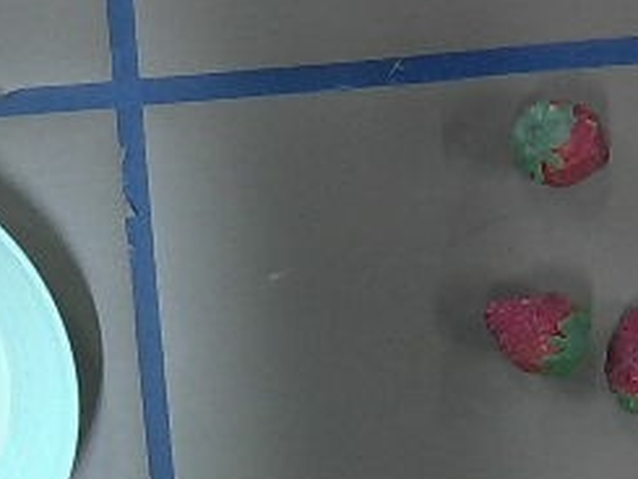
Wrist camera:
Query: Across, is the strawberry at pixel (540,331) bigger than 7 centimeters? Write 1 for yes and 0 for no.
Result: 0
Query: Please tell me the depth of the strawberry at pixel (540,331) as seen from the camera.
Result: 44.5 centimeters
